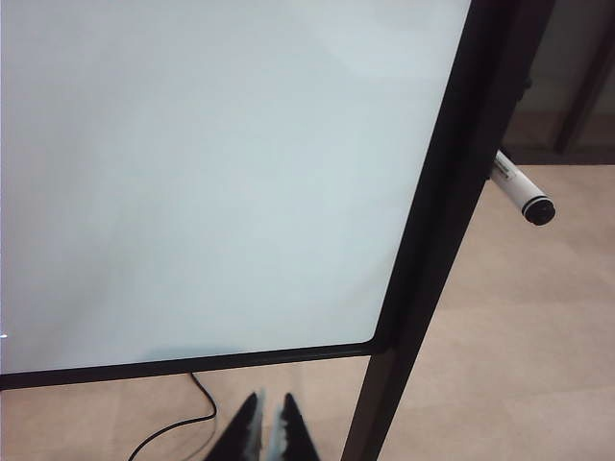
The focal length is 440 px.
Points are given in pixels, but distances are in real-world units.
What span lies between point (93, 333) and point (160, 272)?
7.2 cm

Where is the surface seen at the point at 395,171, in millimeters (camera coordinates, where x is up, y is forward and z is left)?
(36, 271, -51)

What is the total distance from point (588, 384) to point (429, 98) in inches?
51.08

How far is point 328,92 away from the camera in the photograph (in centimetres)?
23.2

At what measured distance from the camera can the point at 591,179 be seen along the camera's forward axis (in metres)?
2.258

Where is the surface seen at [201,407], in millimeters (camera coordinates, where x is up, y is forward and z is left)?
(-421, 1034, 263)

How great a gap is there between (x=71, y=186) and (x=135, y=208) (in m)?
0.033

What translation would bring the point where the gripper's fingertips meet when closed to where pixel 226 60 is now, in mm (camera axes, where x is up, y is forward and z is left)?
(119, 116, 33)

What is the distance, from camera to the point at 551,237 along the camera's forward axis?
179.7 centimetres

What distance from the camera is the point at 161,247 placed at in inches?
10.63

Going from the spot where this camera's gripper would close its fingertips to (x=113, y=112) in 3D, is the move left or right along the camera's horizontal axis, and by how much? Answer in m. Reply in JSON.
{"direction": "left", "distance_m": 0.089}

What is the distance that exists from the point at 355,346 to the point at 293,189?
0.558 ft

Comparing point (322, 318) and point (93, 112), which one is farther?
point (322, 318)

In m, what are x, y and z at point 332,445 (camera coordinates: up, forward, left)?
(-0.488, 0.992, -0.043)

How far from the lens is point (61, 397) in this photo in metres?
1.021

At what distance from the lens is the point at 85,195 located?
24.0 cm

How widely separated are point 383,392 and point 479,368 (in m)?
0.937

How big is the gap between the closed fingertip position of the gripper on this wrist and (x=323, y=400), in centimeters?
105.6

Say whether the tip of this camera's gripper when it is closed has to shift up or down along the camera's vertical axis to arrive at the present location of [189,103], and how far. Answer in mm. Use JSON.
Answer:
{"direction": "up", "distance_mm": 101}

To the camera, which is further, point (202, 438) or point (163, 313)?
point (202, 438)

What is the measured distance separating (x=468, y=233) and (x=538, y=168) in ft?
2.745

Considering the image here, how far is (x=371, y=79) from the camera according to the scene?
232 mm

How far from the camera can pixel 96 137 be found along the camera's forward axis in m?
0.222

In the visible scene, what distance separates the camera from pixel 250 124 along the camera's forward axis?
23.3cm

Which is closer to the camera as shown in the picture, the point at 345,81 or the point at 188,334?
the point at 345,81

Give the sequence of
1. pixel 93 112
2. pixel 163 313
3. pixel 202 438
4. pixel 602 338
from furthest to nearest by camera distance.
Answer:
pixel 602 338 > pixel 202 438 > pixel 163 313 > pixel 93 112

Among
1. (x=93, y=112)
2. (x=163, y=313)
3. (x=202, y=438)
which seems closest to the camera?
(x=93, y=112)
